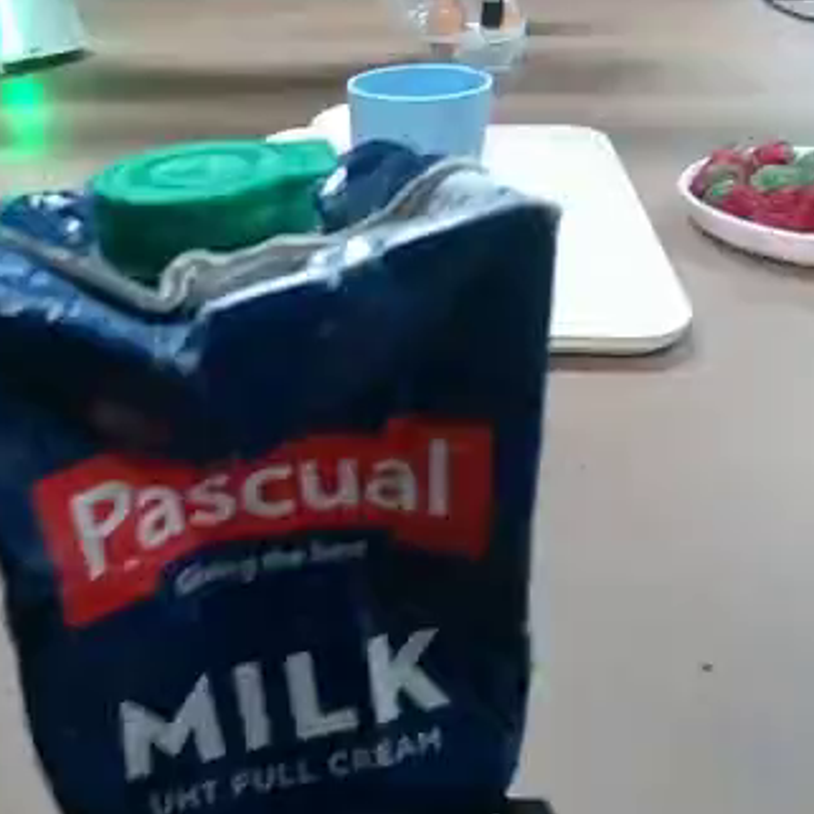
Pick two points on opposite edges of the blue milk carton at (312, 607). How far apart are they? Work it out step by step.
Real size ≈ 6.3 cm
Edge pixels: (6, 607), (528, 607)
Apparent size = 528 - 6 = 522 px
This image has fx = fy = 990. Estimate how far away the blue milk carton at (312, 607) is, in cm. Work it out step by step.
Depth = focal length · real size / apparent size = 990 · 6.3 / 522 = 11.9 cm
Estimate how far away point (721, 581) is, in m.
0.343
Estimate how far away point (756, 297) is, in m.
0.530
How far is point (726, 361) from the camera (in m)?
0.473
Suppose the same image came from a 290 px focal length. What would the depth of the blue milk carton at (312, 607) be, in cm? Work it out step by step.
Depth = focal length · real size / apparent size = 290 · 6.3 / 522 = 3.5 cm
